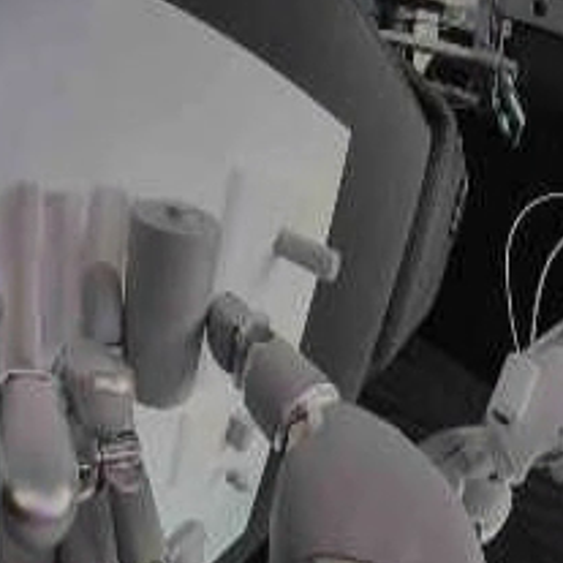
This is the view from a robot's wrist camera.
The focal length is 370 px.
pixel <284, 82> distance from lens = 9.0 inches
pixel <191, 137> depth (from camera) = 6.8 inches
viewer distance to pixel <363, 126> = 14.9 inches
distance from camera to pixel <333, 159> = 12.7 inches
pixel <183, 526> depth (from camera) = 10.6 inches
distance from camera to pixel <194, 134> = 6.8 inches
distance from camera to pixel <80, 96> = 4.6 inches
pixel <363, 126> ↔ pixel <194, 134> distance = 9.9 inches
